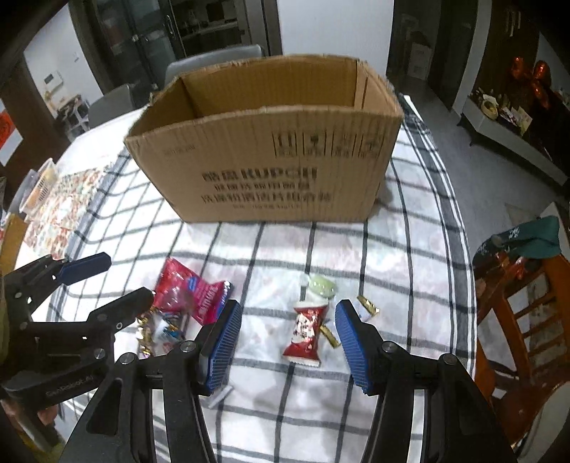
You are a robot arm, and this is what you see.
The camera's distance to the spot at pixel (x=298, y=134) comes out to 140 millimetres.
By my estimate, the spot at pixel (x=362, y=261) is 232 millimetres from the camera.
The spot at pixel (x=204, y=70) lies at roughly 194 millimetres from the camera.
